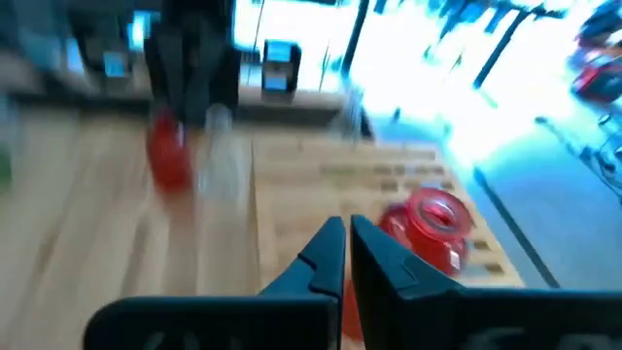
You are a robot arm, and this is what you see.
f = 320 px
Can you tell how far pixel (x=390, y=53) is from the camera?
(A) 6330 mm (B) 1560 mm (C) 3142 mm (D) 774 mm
C
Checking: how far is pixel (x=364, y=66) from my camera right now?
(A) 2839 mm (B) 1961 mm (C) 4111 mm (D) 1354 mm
A
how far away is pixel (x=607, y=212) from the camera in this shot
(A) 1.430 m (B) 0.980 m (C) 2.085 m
C
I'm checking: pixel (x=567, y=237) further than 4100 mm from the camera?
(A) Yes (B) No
B
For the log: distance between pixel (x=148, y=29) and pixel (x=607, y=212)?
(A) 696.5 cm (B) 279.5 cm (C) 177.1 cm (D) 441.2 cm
B
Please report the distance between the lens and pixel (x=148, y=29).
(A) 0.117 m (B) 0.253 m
B
